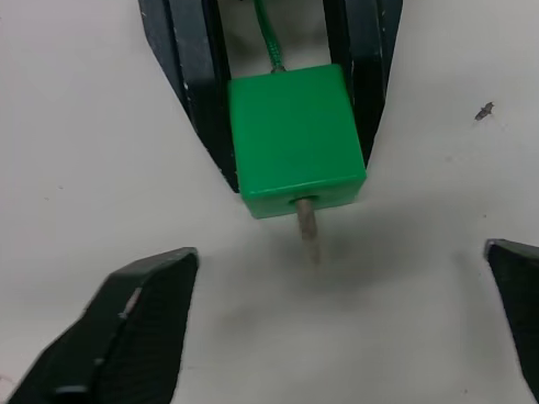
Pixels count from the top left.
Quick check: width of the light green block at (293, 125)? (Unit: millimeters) 28 millimetres
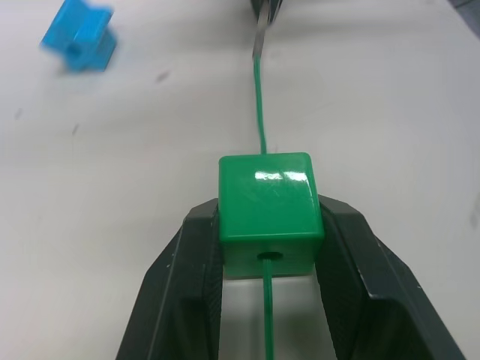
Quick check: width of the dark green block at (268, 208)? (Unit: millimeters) 27 millimetres
